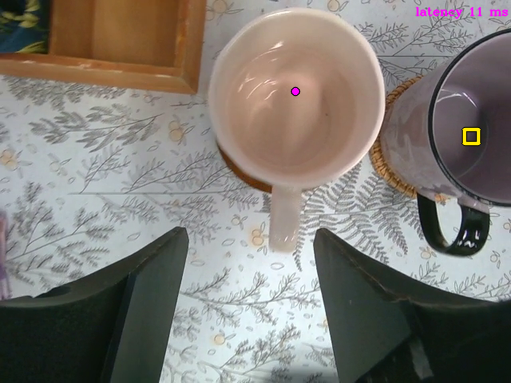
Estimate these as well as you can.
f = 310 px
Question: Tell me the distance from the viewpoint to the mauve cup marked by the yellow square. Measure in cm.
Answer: ~22.8 cm

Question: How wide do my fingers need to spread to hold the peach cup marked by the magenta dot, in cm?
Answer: ~8.3 cm

